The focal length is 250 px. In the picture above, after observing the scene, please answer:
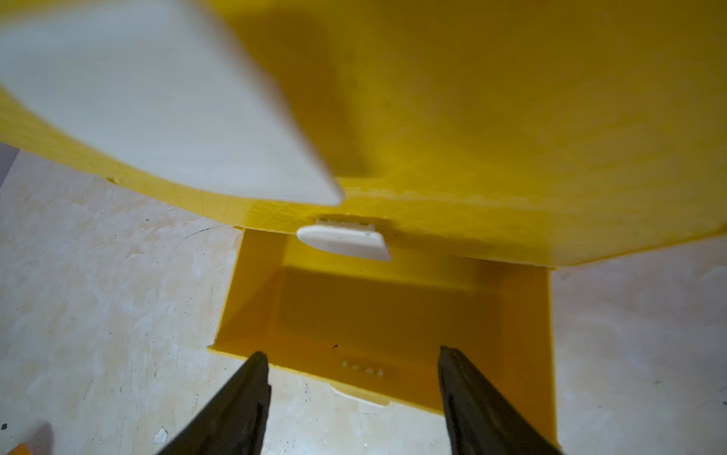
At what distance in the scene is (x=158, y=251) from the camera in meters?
0.278

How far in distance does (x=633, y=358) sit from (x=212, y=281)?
12.93 inches

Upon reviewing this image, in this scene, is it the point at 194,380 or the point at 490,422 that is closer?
the point at 490,422

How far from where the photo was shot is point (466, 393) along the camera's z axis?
0.236ft

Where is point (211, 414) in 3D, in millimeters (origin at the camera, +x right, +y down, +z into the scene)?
(-37, 47, 65)

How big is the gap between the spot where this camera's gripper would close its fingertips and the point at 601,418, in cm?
17.4

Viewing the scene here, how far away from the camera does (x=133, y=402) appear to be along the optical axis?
0.781 ft

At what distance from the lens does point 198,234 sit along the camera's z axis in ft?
0.889

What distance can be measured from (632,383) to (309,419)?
0.705ft

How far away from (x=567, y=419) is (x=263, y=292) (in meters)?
0.221

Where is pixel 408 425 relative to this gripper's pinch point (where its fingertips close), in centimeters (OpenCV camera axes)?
(3.7, 8.5, 8.3)

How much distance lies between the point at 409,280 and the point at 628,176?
16.1 cm

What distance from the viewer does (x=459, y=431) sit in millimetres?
81

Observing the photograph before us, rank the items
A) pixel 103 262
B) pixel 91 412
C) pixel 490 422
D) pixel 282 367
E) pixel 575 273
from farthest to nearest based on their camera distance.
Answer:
pixel 103 262 → pixel 91 412 → pixel 575 273 → pixel 282 367 → pixel 490 422

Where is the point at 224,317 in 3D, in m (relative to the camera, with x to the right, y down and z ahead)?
(-0.087, 0.062, 0.170)

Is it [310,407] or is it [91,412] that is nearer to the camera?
[310,407]

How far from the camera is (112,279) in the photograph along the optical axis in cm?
28.5

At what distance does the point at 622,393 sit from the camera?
0.156 meters

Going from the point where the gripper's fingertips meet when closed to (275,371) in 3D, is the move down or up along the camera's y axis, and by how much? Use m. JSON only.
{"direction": "down", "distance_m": 0.068}

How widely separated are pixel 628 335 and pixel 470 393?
0.561ft

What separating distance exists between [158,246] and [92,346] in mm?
114

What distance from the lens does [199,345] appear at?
0.236 meters

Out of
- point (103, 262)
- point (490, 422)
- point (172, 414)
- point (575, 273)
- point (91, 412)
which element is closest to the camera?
point (490, 422)

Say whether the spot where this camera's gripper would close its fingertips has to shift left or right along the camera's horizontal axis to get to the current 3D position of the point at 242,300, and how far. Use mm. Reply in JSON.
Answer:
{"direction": "left", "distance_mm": 82}

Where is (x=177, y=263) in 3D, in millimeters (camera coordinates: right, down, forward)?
(-186, 44, 268)

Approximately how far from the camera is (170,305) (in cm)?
25.6
